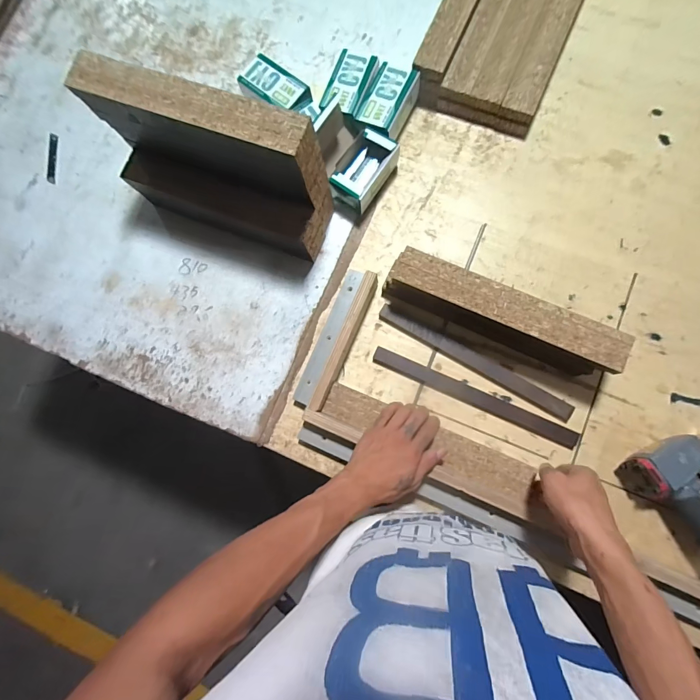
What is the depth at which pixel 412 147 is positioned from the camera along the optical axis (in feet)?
1.973

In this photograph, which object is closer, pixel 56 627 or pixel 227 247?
pixel 227 247

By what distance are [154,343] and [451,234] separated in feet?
1.678

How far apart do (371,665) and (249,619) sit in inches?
7.19

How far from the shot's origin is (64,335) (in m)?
0.605

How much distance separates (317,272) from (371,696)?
1.666ft

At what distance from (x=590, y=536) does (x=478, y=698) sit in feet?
0.822

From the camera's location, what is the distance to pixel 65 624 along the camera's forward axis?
1.279 metres

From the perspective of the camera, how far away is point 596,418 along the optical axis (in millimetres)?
521

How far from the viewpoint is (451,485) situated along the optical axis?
48.2 centimetres

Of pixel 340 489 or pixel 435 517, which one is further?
pixel 340 489

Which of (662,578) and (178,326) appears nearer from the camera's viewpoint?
(662,578)

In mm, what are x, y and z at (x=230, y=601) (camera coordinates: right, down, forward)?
(-104, 220, 318)

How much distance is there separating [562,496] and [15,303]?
0.859 metres

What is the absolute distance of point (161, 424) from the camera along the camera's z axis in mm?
1478

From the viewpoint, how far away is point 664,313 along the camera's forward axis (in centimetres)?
52.7

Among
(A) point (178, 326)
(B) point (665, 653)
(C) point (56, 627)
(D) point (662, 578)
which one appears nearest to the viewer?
(B) point (665, 653)

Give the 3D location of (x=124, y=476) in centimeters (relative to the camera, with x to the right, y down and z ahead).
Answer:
(-88.8, 50.0, 143.4)

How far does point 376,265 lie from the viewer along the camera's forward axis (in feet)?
1.906

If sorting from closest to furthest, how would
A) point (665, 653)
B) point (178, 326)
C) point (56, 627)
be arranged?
point (665, 653) → point (178, 326) → point (56, 627)

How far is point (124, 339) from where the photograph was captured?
59.9 cm

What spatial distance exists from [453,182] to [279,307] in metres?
0.345

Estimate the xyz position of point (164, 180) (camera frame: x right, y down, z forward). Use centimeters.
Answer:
(-28.9, -26.4, 56.6)
